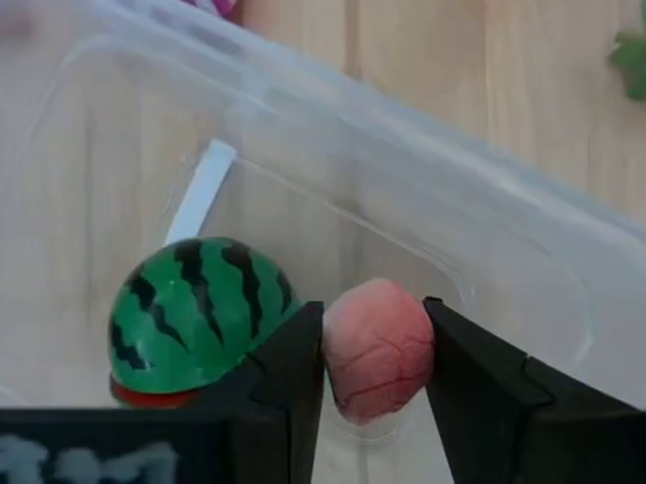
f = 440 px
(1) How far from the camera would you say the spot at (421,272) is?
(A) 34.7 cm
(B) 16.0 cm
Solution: (B)
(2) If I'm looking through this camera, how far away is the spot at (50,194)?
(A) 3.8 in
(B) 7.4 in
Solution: (B)
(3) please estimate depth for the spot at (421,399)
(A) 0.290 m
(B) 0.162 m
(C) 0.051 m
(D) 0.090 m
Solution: (B)
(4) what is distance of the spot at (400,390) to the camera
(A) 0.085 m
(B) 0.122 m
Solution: (A)
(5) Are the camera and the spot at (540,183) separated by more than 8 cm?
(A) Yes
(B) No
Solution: (A)
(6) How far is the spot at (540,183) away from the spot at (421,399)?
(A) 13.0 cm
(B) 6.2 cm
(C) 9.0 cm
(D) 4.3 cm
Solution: (C)
